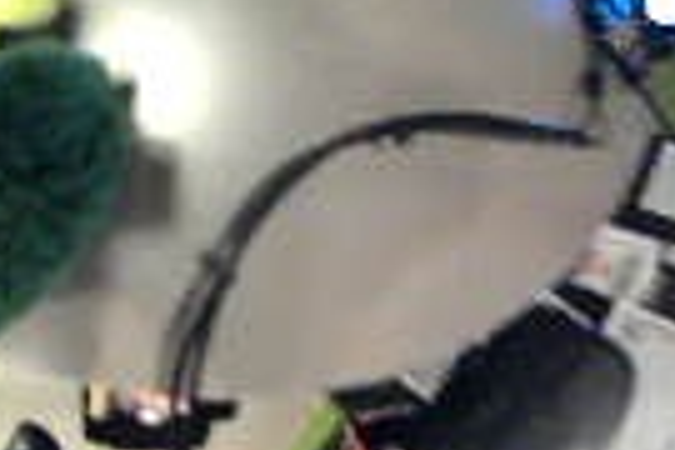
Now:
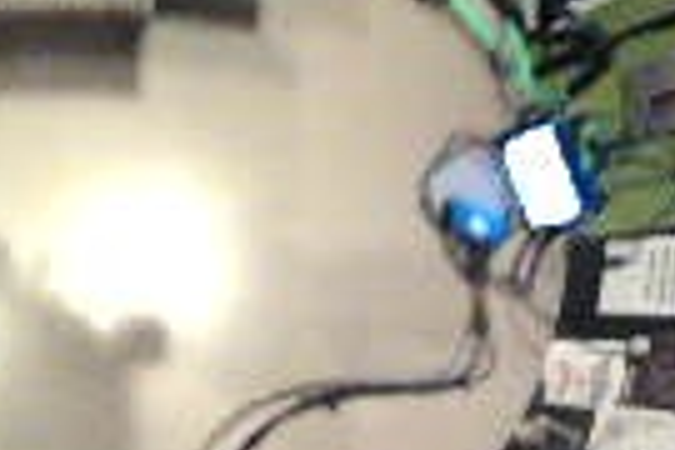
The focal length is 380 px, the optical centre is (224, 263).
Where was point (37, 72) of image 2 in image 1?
out of view
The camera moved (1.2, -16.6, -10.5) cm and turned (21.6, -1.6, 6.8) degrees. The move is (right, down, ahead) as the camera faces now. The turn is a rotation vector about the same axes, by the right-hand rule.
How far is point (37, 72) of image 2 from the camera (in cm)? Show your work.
Same point in image 1: out of view, so can't triangulate
Estimated depth ≈ 28.4 cm
